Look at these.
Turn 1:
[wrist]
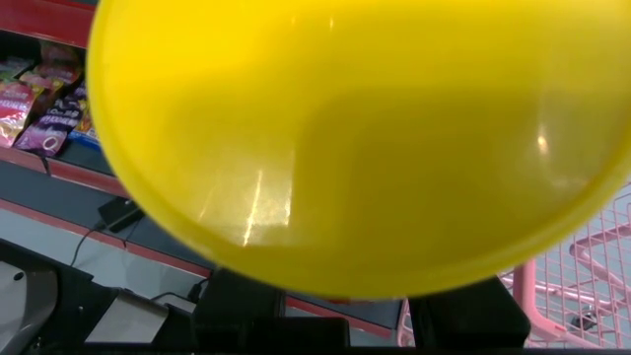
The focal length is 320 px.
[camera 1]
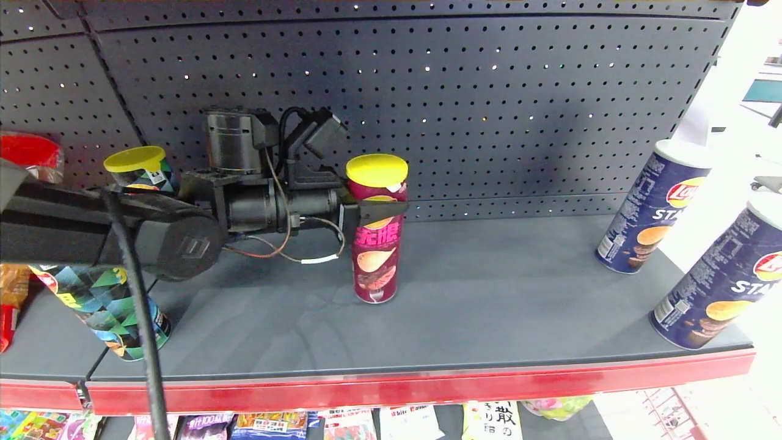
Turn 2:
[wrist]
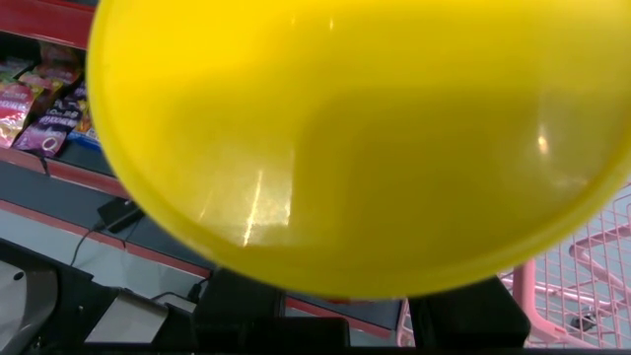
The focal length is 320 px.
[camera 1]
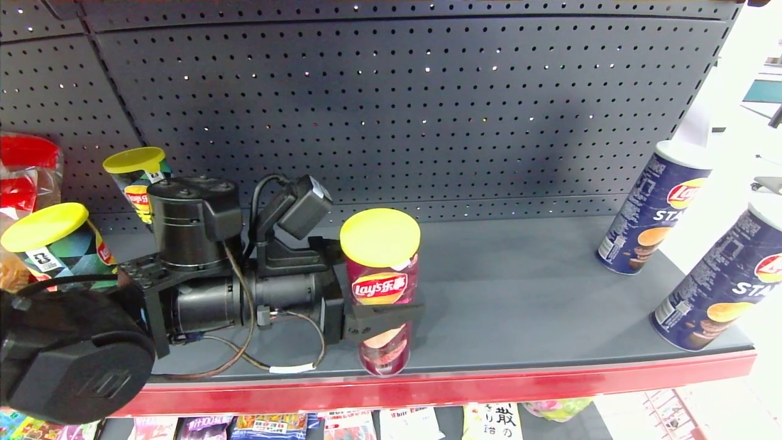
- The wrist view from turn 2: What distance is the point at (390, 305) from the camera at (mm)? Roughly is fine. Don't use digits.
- nine hundred twenty-four millimetres
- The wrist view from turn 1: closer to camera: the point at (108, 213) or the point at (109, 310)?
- the point at (109, 310)
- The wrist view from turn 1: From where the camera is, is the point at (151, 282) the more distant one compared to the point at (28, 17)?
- yes
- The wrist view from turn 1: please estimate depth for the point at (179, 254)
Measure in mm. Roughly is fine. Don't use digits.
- one thousand thirty-eight millimetres
